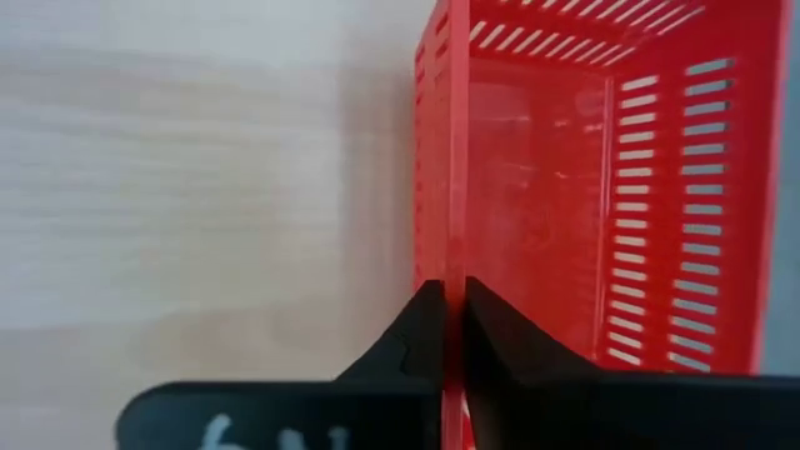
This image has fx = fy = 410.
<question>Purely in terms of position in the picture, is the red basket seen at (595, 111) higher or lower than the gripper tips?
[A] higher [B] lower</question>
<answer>A</answer>
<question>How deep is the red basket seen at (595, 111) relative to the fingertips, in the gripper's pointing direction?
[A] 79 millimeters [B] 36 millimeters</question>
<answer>A</answer>
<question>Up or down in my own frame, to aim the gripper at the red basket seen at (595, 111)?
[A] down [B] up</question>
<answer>B</answer>
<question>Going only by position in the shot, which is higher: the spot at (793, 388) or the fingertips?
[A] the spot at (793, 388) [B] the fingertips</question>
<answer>B</answer>
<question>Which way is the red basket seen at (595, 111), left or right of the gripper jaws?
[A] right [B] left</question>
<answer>A</answer>
